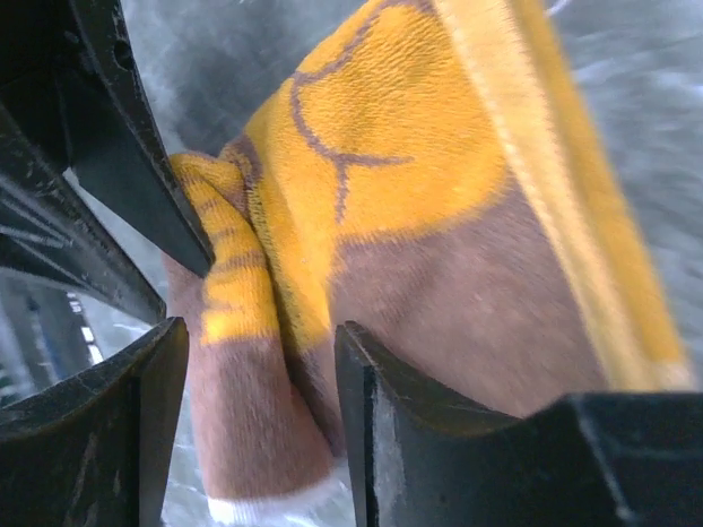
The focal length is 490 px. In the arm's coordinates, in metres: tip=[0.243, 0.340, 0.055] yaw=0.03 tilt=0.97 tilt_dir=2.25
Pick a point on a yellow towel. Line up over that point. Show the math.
Yellow towel: at (409, 204)
Where the gripper would land: (316, 314)
Gap right in the image ~ 0.035 m
Gap up in the image ~ 0.038 m
Image right, in the arm's axes = (cos(yaw), sin(yaw)) = (cos(0.03), sin(0.03)) = (1.000, 0.030)
Image up, in the arm's axes = (-sin(yaw), cos(yaw)) = (-0.030, 1.000)
Move = gap right * image right + gap up * image up = 0.035 * (1.000, 0.030) + 0.038 * (-0.030, 1.000) = (0.034, 0.039) m
Target = tip + move = (0.243, 0.340) + (0.034, 0.039) = (0.277, 0.379) m
Length of the move = sqrt(0.034**2 + 0.039**2) = 0.052 m
Already lined up (within 0.02 m)? 0.052 >= 0.02, so no
